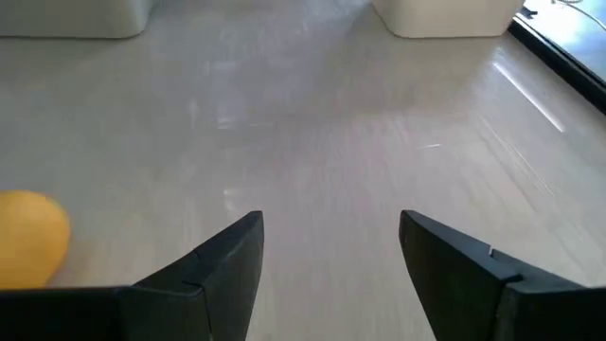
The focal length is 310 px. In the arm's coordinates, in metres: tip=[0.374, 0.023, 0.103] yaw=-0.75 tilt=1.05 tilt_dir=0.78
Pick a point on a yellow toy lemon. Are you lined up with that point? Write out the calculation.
Yellow toy lemon: at (34, 221)
Spot straight below the gripper: (313, 309)
Offset right in the picture ≈ -0.162 m
Offset up in the picture ≈ 0.031 m
Picture right, in the arm's axes = (cos(yaw), sin(yaw)) = (cos(-0.75), sin(-0.75)) = (0.732, -0.682)
Picture up, in the arm's axes = (-sin(yaw), cos(yaw)) = (0.682, 0.732)
Move = offset right × picture right + offset up × picture up = -0.162 × (0.732, -0.682) + 0.031 × (0.682, 0.732) = (-0.097, 0.133) m
Goal = tip + move = (0.374, 0.023) + (-0.097, 0.133) = (0.277, 0.156) m
Length of the move = √((-0.097)² + 0.133²) = 0.165 m
Lined up (within 0.02 m)? 0.165 ≥ 0.02, so no
